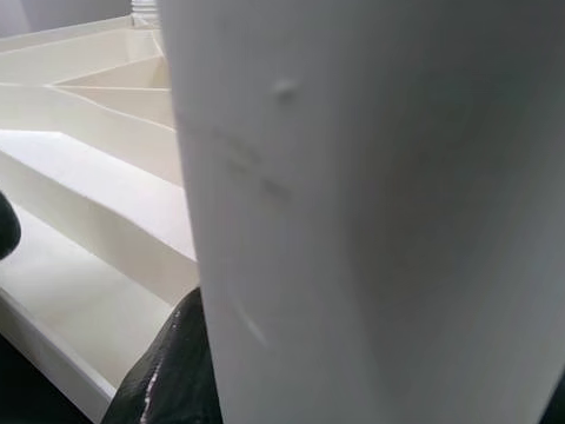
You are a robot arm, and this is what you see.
### Let me know the depth of the spot at pixel <135, 283>.
A) 29.3 inches B) 4.9 inches C) 16.1 inches D) 8.8 inches
D) 8.8 inches

### Of the two, the spot at pixel <6, 336> and the spot at pixel <184, 369>, which is closest to the camera?
A) the spot at pixel <6, 336> B) the spot at pixel <184, 369>
B) the spot at pixel <184, 369>

### Could you estimate how far the spot at pixel <523, 174> is from the camera?
A) 0.9 inches B) 1.9 inches C) 2.7 inches D) 1.3 inches
B) 1.9 inches

### Could you estimate how far the spot at pixel <228, 38> is from the camera?
A) 0.8 inches B) 2.1 inches C) 1.3 inches D) 0.5 inches
B) 2.1 inches

### is the camera less than 0.97 inches away from the spot at pixel <451, 101>
A) Yes B) No
B) No

### What depth does the camera see the spot at pixel <411, 0> at?
A) 3.6 inches B) 7.7 inches C) 1.7 inches
C) 1.7 inches

